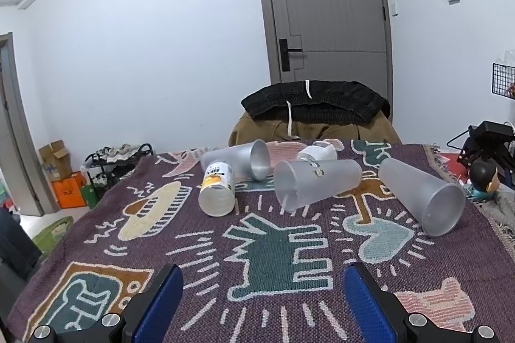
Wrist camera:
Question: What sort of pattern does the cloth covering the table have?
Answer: Cartoon-like figures and a heart

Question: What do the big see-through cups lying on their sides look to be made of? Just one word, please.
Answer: Plastic

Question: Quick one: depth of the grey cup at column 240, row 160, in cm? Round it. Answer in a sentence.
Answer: The grey cup at column 240, row 160 appears at a camera distance of 52 centimeters.

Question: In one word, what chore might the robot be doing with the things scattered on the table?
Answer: Tidying

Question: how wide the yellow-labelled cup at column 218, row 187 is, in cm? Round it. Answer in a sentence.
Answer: From the image, the width of the yellow-labelled cup at column 218, row 187 is estimated at 6 centimeters.

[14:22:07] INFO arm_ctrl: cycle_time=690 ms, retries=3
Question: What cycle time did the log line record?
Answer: The log line recorded a cycle time of 690 ms.

